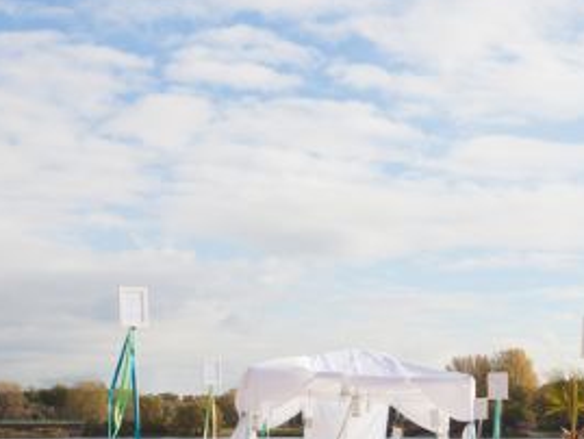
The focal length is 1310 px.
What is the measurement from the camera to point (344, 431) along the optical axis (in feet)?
56.0

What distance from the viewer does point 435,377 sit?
1497 centimetres

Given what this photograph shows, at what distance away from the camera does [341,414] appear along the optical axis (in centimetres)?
1788

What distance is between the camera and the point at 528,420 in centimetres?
5187

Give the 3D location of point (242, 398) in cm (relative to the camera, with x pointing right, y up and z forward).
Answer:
(-54, -196, 1436)

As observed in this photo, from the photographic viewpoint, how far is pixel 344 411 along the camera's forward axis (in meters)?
17.9

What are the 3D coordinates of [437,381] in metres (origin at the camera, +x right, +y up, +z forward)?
(1.67, -1.86, 14.94)

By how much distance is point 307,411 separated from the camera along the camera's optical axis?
18154 millimetres

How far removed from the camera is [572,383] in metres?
19.7

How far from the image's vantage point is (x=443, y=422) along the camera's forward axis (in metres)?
15.8

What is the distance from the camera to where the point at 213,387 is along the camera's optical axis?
54.4 feet
